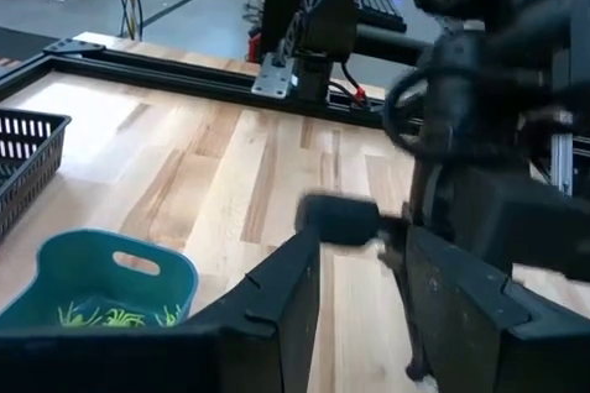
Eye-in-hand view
<question>If the hand sits mid-frame, which side of it, left or right, has less room to spare because of the teal bin at (87,292)?</question>
<answer>left</answer>
<question>If you had to point to where the black basket at (8,137) is, would you point left or right of centre?</question>
<answer>left</answer>
